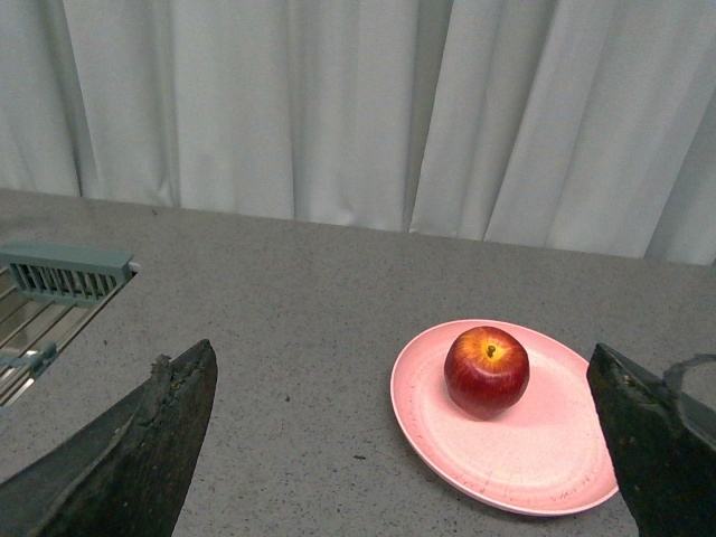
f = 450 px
Of the point at (100, 490) and the point at (395, 430), the lower depth value goes to the point at (100, 490).
From the point at (128, 101) to the point at (426, 216) it is 20 in.
The distance between the lens and the point at (321, 505) is 14 in.
The point at (321, 505) lies at a distance from the point at (395, 430) of about 4 in.
The point at (603, 233) lies at roughly 28 in from the camera.
In camera coordinates, the point at (426, 216) has a depth of 29 in.
The segment joining the point at (239, 38) and the point at (603, 233) has a length of 25 in.
Looking through the camera, the point at (239, 38) is about 25 in away.
